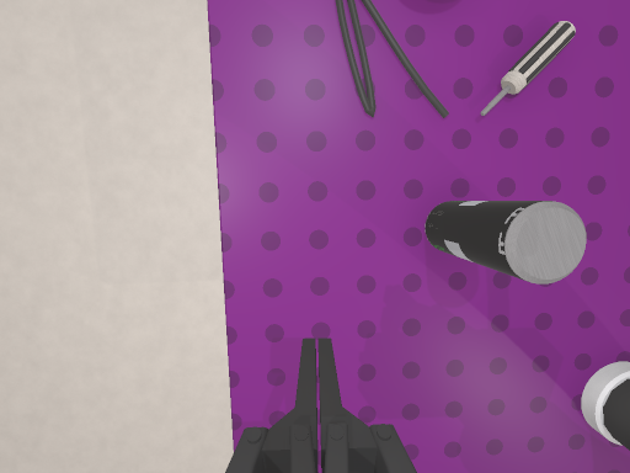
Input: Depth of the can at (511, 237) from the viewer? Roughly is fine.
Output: 19 cm
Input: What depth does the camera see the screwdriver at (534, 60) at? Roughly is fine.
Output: 29 cm
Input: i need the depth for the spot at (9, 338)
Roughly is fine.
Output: 104 cm
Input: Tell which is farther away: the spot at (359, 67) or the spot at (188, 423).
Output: the spot at (188, 423)
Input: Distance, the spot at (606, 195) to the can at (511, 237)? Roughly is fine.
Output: 24 cm
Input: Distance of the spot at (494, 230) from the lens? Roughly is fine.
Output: 21 cm
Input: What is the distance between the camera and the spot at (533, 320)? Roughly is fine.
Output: 34 cm
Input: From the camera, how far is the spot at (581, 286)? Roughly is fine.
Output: 34 cm
